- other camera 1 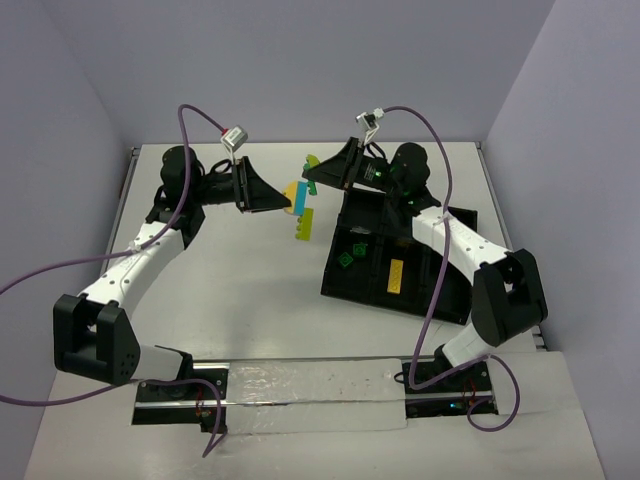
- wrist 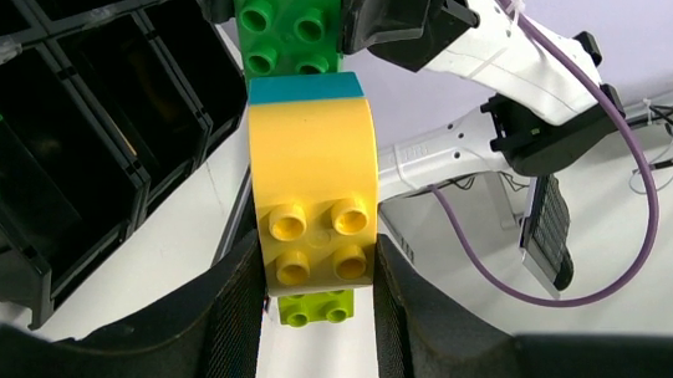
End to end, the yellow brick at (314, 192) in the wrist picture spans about 54mm.
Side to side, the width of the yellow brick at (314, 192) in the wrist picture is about 31mm.
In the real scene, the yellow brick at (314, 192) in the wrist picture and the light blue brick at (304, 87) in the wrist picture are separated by 30mm, point to point.
